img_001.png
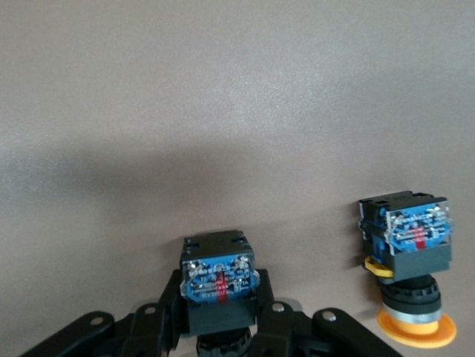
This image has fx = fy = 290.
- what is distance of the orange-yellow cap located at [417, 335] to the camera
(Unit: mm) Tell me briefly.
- Depth: 151 millimeters.
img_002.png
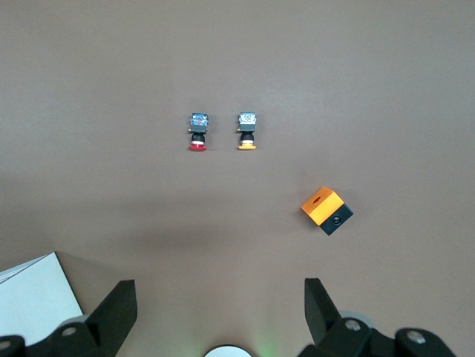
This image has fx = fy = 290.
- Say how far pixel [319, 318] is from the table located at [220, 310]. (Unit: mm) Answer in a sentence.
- My estimate is 640 millimeters.
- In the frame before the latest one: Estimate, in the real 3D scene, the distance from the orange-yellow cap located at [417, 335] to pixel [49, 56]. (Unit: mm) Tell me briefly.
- About 234 millimeters.
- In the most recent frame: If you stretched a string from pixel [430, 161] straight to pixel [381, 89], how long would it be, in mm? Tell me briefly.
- Estimated: 203 millimeters.
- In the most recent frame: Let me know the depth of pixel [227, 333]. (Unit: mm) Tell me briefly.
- Approximately 711 millimeters.
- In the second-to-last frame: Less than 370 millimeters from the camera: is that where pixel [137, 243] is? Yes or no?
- Yes.
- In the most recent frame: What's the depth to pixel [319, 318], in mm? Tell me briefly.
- Roughly 122 millimeters.
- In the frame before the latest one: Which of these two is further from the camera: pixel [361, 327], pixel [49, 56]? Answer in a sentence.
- The farther one is pixel [49, 56].
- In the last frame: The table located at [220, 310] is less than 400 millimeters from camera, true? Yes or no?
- No.
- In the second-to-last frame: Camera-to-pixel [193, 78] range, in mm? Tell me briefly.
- 146 millimeters from the camera.
